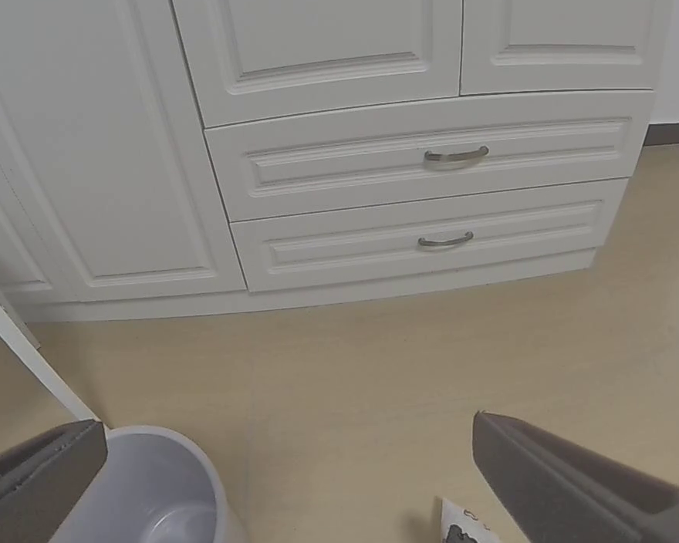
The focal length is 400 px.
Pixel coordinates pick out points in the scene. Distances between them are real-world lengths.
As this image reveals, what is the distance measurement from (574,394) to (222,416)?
643 millimetres

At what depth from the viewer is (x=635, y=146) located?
2.181ft

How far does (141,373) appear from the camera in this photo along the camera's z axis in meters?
0.760

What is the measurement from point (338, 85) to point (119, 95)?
0.329 m

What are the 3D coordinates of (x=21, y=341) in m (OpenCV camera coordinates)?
(-0.423, 0.106, 0.435)

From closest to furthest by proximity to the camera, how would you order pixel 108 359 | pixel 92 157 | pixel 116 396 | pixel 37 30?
pixel 37 30 → pixel 92 157 → pixel 116 396 → pixel 108 359

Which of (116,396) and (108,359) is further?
(108,359)

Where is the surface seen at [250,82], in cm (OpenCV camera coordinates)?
(-12.2, -26.8, 51.9)

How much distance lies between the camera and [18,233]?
25.46 inches

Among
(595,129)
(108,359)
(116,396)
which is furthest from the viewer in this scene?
(108,359)

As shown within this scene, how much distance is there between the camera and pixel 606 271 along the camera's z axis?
89.6cm

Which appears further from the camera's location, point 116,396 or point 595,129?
point 116,396

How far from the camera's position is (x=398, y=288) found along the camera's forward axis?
2.815ft

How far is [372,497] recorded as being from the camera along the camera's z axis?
590mm

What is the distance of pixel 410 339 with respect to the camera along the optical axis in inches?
31.70

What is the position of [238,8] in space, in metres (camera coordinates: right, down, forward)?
(-0.125, -0.343, 0.443)

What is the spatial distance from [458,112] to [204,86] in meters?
0.387

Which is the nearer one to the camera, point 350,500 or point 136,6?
point 136,6

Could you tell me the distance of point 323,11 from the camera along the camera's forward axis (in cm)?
46.3

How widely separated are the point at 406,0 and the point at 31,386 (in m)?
1.039

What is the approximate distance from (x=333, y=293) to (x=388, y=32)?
52.2 cm

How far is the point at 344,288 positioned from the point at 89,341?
604 millimetres

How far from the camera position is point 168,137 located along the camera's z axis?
0.558 meters
